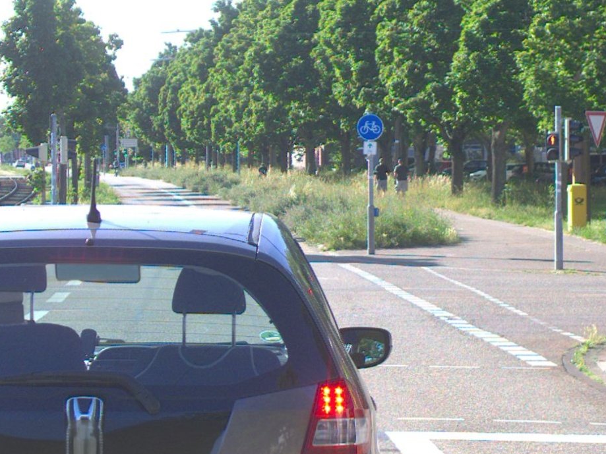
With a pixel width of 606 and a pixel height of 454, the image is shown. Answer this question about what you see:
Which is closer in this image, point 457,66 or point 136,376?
point 136,376

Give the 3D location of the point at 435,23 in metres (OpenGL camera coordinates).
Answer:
(4.43, 6.75, -75.62)

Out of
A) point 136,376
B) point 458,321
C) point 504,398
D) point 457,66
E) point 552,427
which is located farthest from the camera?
point 457,66

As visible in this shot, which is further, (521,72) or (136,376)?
(521,72)

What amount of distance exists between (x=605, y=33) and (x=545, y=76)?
9.75 feet

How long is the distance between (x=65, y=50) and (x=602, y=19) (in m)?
13.4

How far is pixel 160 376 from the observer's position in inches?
277

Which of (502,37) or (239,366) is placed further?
(502,37)

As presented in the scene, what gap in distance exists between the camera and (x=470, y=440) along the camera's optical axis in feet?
49.6

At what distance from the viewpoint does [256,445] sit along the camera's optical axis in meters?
5.71

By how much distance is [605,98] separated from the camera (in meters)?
54.6

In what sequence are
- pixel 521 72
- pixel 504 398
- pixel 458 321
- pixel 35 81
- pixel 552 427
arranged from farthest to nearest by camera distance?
pixel 521 72 → pixel 35 81 → pixel 458 321 → pixel 504 398 → pixel 552 427

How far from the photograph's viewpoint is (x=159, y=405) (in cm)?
715

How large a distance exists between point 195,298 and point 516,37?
195ft

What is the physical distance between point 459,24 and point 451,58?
1653mm

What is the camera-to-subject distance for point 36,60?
2227 inches

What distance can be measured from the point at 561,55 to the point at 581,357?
33.1 metres

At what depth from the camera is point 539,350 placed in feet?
79.6

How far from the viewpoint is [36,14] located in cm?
5650

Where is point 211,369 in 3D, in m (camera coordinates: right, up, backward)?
(-0.29, -0.45, -7.21)

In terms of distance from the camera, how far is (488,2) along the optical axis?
69279 millimetres

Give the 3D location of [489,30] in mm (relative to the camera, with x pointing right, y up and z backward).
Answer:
(5465, 5727, -66468)

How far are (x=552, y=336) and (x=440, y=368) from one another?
5271mm
